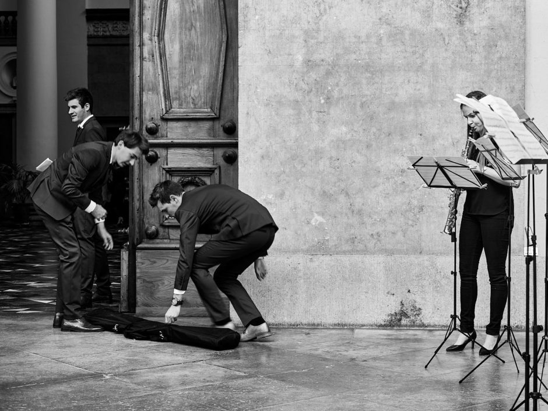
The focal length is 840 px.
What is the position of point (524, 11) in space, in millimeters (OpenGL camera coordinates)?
(2036, 1575, -6840)

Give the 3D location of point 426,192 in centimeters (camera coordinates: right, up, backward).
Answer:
(126, 11, -697)

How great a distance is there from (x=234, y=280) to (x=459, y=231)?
1889mm

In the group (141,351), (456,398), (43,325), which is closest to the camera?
(456,398)

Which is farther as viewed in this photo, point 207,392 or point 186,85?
point 186,85

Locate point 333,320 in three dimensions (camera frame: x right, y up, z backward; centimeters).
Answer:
(49, -95, -700)

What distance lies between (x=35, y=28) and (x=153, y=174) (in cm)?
1615

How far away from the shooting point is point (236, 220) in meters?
6.35

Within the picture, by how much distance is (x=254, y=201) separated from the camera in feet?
21.4

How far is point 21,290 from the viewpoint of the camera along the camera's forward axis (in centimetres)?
926

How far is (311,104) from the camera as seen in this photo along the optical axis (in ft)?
23.0

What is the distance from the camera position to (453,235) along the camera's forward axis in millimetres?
5969

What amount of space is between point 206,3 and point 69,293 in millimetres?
2799

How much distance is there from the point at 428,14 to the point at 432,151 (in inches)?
44.3

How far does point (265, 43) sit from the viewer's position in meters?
7.01

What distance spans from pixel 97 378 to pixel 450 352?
246cm

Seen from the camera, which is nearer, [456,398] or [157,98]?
[456,398]

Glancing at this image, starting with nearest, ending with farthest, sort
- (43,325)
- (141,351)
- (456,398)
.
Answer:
(456,398) → (141,351) → (43,325)

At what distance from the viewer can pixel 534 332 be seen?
4.42 meters

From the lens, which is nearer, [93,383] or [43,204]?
[93,383]

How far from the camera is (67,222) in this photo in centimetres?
679

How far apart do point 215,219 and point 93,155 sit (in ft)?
3.71

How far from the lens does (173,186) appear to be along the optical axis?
247 inches
